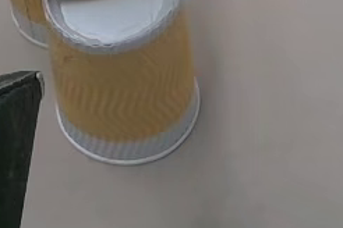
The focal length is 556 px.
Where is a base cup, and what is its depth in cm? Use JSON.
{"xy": [122, 66], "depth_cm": 20.1}
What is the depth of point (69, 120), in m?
0.24
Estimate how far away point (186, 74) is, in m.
0.23
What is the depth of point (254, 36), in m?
0.30
